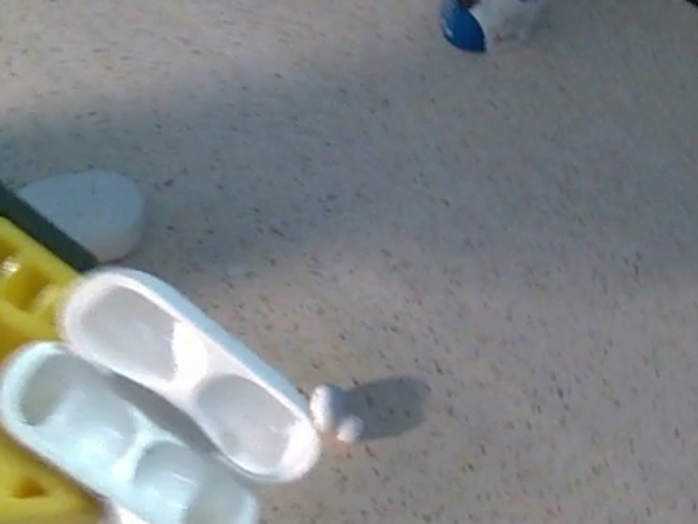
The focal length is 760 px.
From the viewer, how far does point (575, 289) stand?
396 mm

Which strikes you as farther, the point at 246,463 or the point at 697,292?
the point at 697,292

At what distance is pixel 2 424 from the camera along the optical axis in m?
0.146

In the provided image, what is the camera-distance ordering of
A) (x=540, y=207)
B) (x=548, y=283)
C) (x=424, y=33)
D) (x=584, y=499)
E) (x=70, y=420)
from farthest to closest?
(x=424, y=33), (x=540, y=207), (x=548, y=283), (x=584, y=499), (x=70, y=420)

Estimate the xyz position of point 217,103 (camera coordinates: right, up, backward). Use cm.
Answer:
(-7.5, 9.0, -43.6)

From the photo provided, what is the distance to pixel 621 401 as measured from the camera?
35.8cm

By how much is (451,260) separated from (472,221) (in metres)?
0.031

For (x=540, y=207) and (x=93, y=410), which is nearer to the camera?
(x=93, y=410)

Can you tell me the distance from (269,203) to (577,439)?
19.2 centimetres

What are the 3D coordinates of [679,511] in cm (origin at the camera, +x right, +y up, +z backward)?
(14.7, -11.1, -32.9)

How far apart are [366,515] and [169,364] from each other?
7.17 inches

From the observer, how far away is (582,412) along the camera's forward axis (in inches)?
13.84

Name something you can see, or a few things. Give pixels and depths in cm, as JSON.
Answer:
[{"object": "open case", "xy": [147, 418], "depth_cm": 15.4}]

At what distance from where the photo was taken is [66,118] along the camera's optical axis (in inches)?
16.22

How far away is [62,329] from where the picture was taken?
0.483 ft

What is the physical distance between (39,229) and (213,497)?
70mm

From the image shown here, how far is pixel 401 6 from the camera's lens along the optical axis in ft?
1.698

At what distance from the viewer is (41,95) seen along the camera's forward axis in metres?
0.419
